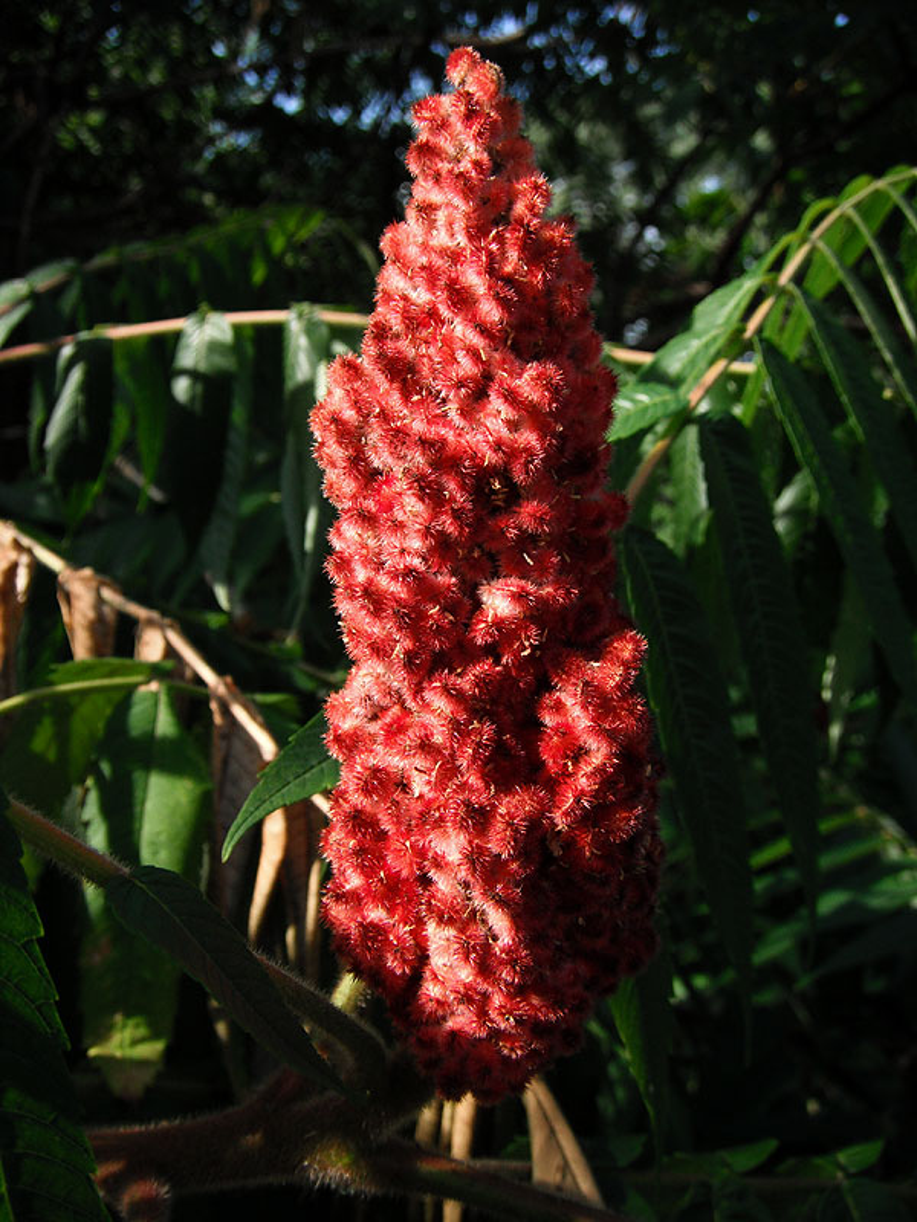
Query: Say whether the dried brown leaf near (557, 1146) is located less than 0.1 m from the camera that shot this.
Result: no
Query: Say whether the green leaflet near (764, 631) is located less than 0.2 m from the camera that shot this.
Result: no
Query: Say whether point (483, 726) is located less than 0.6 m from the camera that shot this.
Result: yes
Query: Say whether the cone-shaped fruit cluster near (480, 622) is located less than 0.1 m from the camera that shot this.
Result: no
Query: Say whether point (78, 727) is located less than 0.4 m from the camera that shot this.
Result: yes
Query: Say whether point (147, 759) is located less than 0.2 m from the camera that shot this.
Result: no
